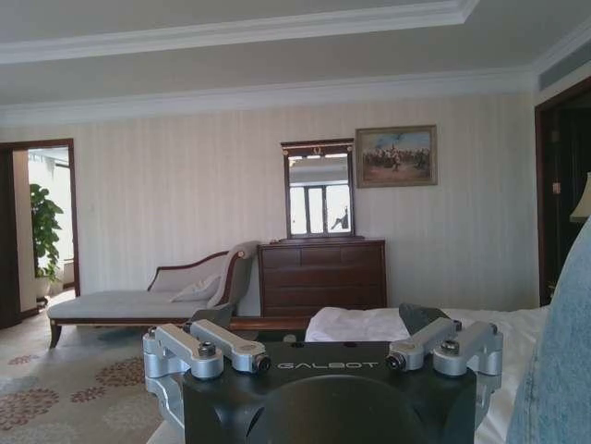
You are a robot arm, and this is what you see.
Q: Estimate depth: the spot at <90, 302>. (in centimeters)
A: Roughly 322.2cm from the viewpoint.
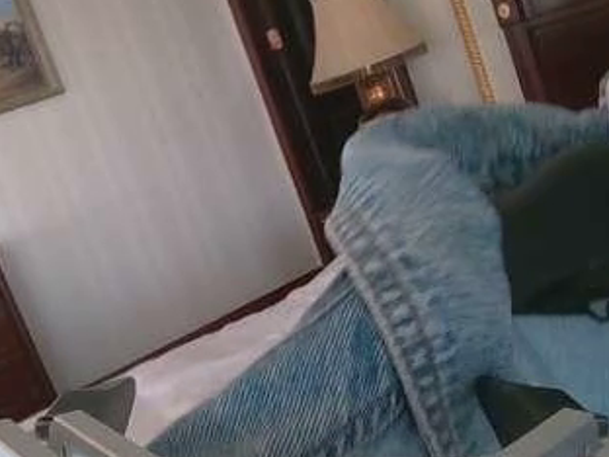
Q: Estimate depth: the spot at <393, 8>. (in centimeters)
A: Roughly 260.0cm from the viewpoint.
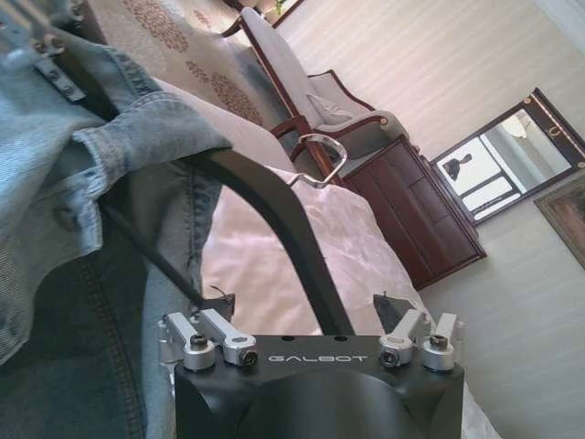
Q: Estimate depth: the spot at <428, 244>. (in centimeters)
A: Roughly 278.9cm from the viewpoint.
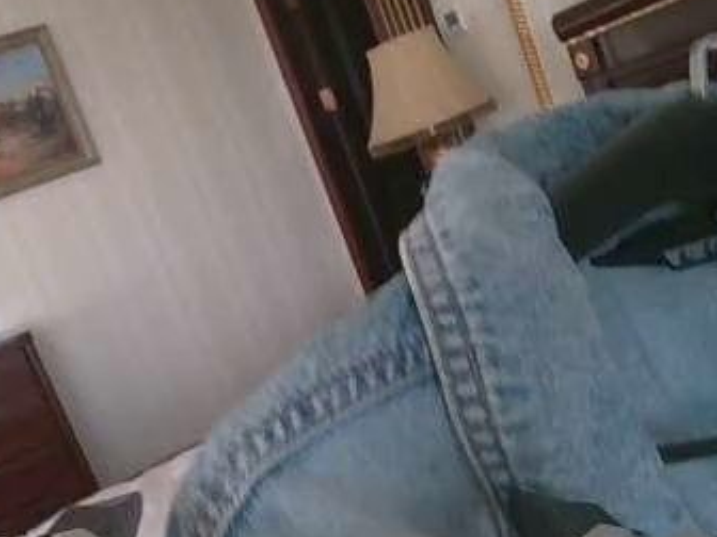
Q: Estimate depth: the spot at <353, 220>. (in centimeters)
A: Roughly 387.9cm from the viewpoint.
